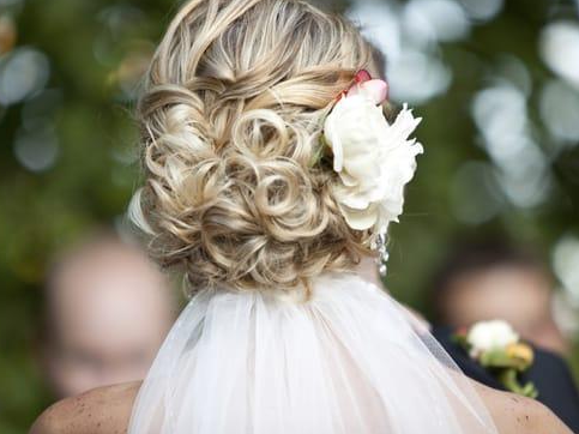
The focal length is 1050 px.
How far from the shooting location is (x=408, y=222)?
5.11 meters

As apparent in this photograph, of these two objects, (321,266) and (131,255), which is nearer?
(321,266)

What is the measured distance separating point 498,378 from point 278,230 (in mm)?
1200

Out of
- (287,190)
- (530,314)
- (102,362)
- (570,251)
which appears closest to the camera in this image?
(287,190)

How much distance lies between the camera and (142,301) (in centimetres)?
406

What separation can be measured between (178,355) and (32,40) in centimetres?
301

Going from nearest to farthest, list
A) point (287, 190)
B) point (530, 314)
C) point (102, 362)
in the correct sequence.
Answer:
point (287, 190) < point (102, 362) < point (530, 314)

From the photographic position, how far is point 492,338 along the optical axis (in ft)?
9.88

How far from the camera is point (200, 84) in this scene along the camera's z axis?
2.10m

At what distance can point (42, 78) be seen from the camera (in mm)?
4805

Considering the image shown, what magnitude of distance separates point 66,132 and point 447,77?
74.5 inches

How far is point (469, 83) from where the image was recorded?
526 cm

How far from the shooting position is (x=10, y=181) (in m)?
4.79

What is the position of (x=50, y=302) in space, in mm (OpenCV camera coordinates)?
(-968, 348, 4265)

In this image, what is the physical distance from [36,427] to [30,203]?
104 inches

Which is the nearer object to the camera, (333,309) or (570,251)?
(333,309)

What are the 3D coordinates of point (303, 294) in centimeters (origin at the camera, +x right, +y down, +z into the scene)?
(3, 15, 207)

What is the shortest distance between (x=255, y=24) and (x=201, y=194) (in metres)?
0.38

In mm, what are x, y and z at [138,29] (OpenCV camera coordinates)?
(-689, -856, 4788)

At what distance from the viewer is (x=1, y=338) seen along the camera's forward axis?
4.68m

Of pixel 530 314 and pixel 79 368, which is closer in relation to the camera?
pixel 79 368

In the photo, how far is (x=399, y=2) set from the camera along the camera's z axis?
5348 mm

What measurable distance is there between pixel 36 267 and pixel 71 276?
0.50 meters
